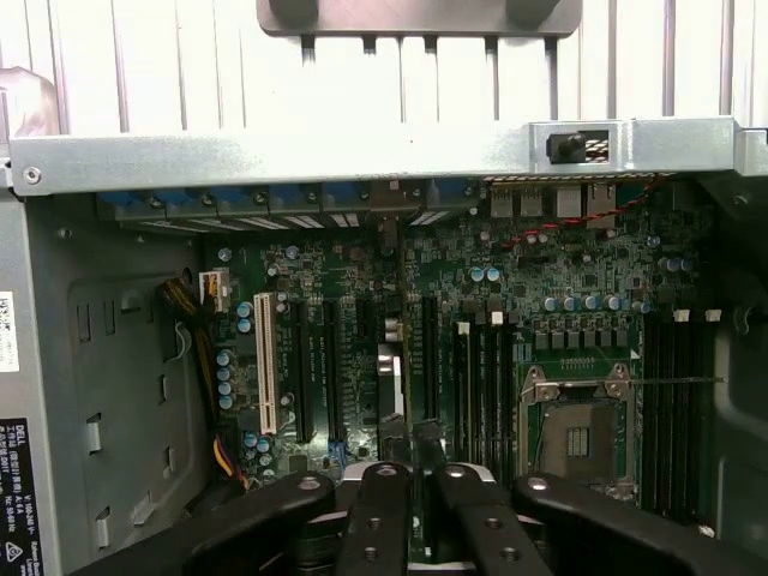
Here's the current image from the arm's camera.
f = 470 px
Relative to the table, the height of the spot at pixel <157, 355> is 62 mm.
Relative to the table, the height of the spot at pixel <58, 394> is 138 mm.
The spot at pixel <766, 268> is 44 mm above the table.
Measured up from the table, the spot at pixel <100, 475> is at 115 mm.
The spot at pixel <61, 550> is 139 mm above the table.
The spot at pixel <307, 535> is 205 mm above the table.
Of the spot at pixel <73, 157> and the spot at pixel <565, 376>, the spot at pixel <73, 157> is higher.
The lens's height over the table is 300 mm.
